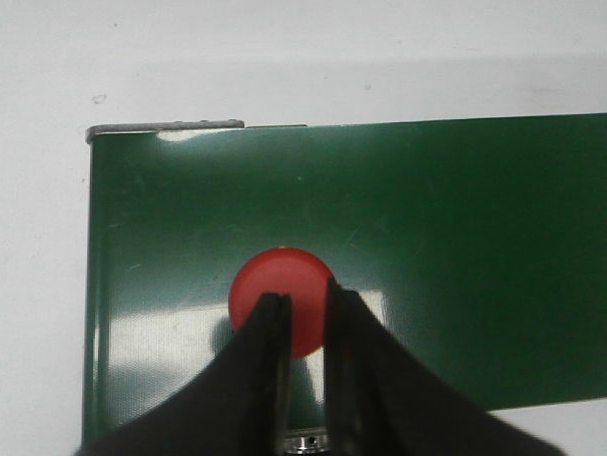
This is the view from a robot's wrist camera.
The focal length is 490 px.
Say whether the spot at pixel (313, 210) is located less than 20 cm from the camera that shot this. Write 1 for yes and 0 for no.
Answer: 0
